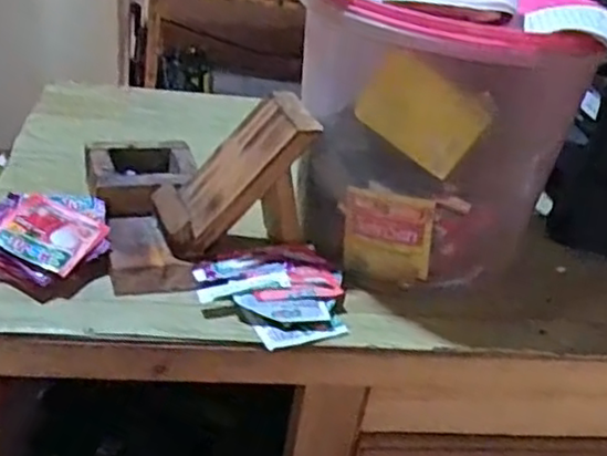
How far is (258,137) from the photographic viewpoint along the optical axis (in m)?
0.645

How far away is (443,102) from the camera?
57.1 cm

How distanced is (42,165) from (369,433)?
1.395ft

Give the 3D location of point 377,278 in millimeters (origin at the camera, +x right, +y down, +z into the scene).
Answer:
(66, 45, 664)

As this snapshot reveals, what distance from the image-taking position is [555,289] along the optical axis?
69.2 cm

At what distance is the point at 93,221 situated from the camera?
24.82 inches

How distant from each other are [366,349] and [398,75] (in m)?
0.211

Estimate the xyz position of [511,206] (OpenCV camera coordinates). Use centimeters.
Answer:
(17.9, -1.8, 64.7)

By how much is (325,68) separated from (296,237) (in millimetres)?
156

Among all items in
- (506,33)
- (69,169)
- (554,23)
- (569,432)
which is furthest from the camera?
(69,169)

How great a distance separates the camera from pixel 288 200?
648 millimetres

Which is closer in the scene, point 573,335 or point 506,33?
point 506,33

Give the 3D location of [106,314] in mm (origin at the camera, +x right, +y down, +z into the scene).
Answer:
(-152, 67, 575)

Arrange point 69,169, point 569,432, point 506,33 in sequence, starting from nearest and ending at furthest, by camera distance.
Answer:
point 506,33, point 569,432, point 69,169

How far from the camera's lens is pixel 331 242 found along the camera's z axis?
66.1cm

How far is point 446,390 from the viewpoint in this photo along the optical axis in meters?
0.611

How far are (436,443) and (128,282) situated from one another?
0.965ft

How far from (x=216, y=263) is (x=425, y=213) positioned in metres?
0.177

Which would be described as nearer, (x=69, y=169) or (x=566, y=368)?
(x=566, y=368)

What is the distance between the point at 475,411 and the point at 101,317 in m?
0.317

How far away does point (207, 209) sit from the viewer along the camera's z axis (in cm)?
62.8

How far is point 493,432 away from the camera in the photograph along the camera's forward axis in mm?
636
